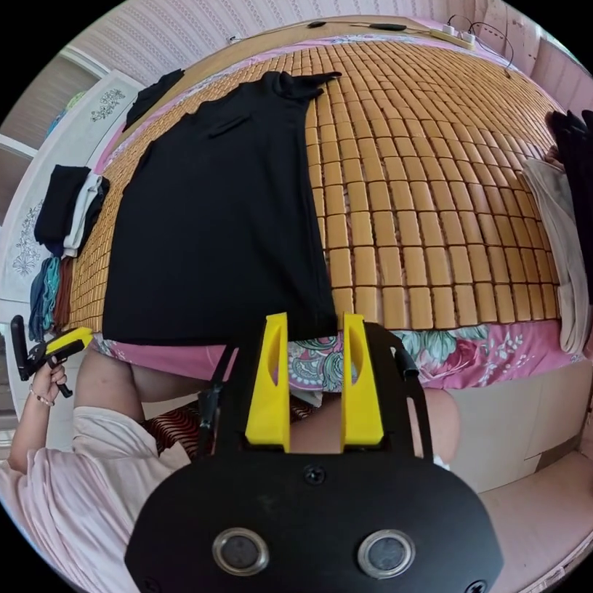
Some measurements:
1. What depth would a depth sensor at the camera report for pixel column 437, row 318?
15.0 cm
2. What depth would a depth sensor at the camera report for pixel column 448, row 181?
16.5 cm
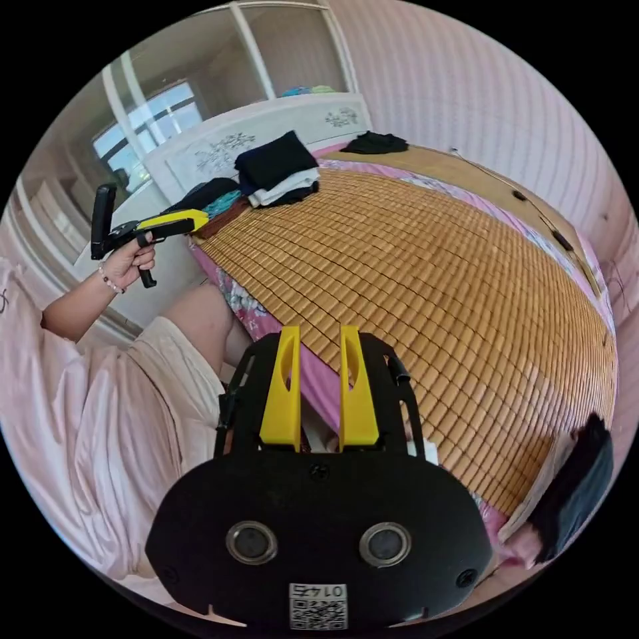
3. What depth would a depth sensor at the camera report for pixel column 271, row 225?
56.7 cm
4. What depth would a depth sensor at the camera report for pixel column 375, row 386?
7.5 cm
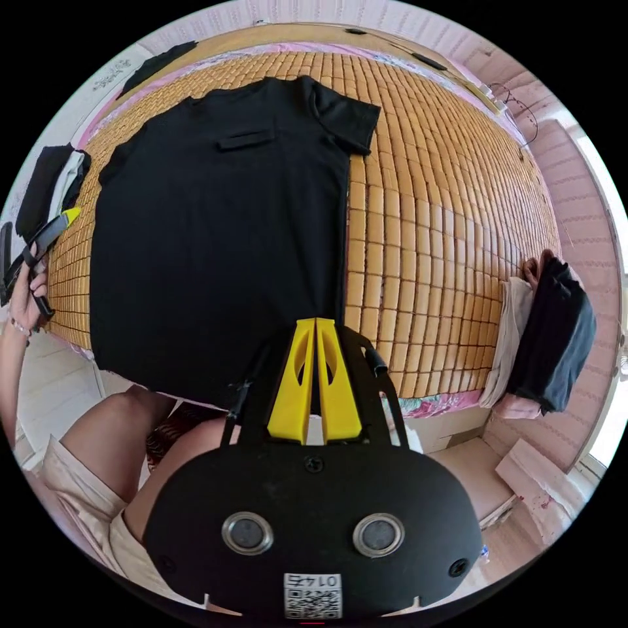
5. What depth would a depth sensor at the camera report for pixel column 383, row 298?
20.9 cm
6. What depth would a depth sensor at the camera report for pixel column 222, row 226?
18.5 cm
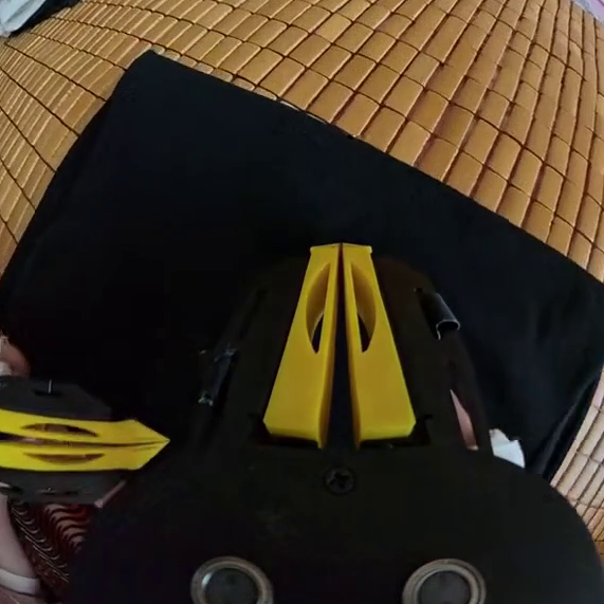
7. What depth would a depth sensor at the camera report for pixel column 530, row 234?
16.1 cm
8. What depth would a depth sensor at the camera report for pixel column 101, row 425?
18.0 cm
